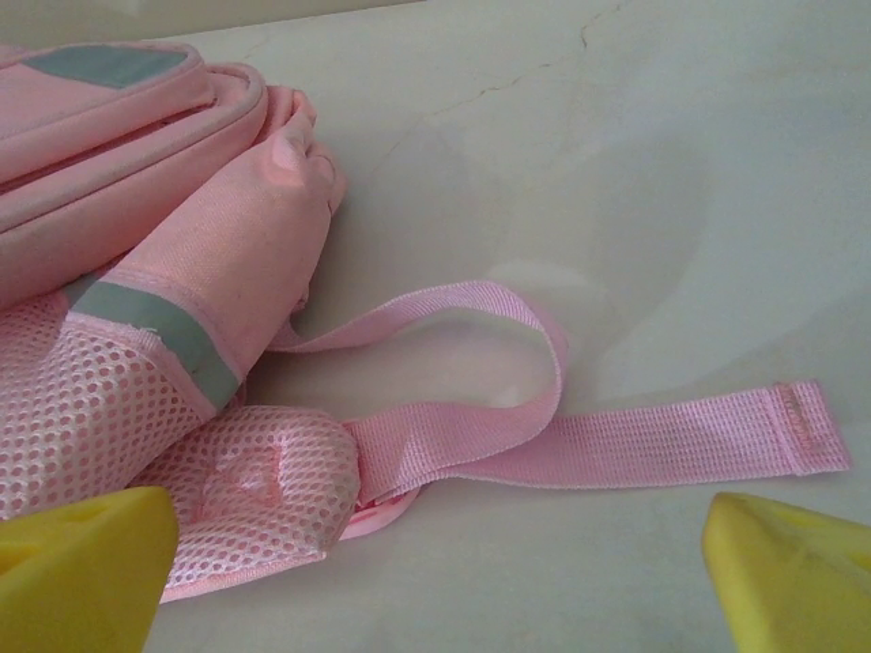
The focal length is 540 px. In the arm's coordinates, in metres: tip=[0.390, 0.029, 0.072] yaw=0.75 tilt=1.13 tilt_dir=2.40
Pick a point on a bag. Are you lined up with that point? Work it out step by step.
Bag: at (125, 363)
Where the gripper would land if it went straight down: (475, 587)
Offset right in the image ~ -0.078 m
Offset up in the image ~ 0.041 m
Image right, in the arm's axes = (cos(yaw), sin(yaw)) = (cos(0.75), sin(0.75)) = (0.732, 0.682)
Image up, in the arm's axes = (-sin(yaw), cos(yaw)) = (-0.682, 0.732)
Move = offset right * image right + offset up * image up = -0.078 * (0.732, 0.682) + 0.041 * (-0.682, 0.732) = (-0.085, -0.023) m
Target = tip + move = (0.390, 0.029) + (-0.085, -0.023) = (0.305, 0.006) m
Distance to move = sqrt((-0.085)**2 + (-0.023)**2) = 0.088 m
Lined up (within 0.02 m)? 0.088 >= 0.02, so no
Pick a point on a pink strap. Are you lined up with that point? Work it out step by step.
Pink strap: at (766, 431)
Where the gripper would land if it went straight down: (475, 587)
Offset right in the image ~ 0.084 m
Offset up in the image ~ 0.038 m
Image right, in the arm's axes = (cos(yaw), sin(yaw)) = (cos(0.75), sin(0.75)) = (0.732, 0.682)
Image up, in the arm's axes = (-sin(yaw), cos(yaw)) = (-0.682, 0.732)
Move = offset right * image right + offset up * image up = 0.084 * (0.732, 0.682) + 0.038 * (-0.682, 0.732) = (0.036, 0.085) m
Target = tip + move = (0.390, 0.029) + (0.036, 0.085) = (0.426, 0.114) m
Distance to move = sqrt(0.036**2 + 0.085**2) = 0.092 m
Lined up (within 0.02 m)? 0.092 >= 0.02, so no
